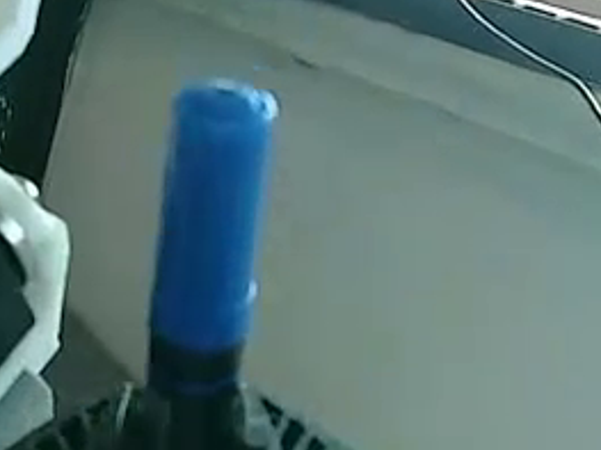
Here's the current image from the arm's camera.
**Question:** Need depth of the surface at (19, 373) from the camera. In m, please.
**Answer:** 0.133 metres

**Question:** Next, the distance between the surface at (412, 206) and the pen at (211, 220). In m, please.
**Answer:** 0.425 metres

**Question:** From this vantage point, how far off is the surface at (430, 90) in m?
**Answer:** 0.498 metres

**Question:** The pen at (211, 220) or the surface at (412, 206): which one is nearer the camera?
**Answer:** the pen at (211, 220)

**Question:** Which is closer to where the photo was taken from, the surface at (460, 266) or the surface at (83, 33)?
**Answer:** the surface at (460, 266)

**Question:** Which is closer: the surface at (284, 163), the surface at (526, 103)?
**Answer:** the surface at (526, 103)

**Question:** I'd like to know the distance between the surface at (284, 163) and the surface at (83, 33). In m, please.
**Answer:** 0.213 metres

